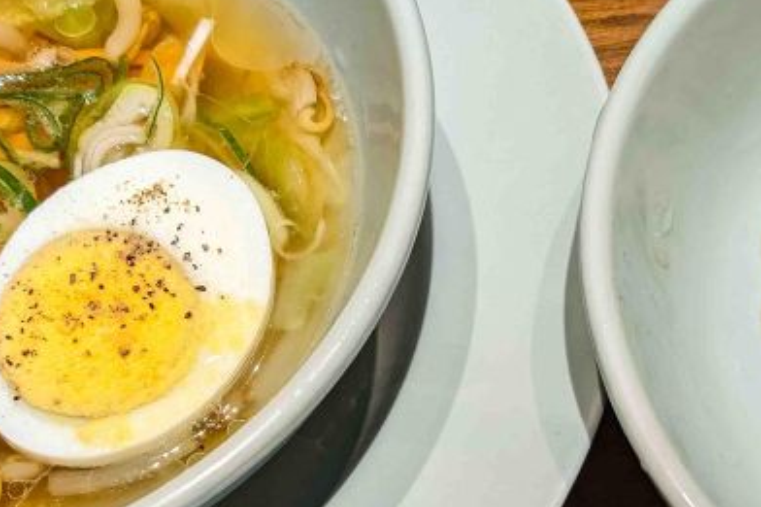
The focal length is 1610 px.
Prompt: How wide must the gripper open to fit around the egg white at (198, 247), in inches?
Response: Approximately 1.7 inches

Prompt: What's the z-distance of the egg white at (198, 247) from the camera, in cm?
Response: Approximately 26.3 centimeters

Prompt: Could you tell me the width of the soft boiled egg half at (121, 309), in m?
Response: Approximately 0.042 meters

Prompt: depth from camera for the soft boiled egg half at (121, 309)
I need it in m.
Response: Approximately 0.257 meters

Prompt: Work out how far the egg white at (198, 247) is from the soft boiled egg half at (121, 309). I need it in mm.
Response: Approximately 16 millimeters

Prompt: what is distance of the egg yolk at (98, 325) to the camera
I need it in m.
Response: Approximately 0.257 meters

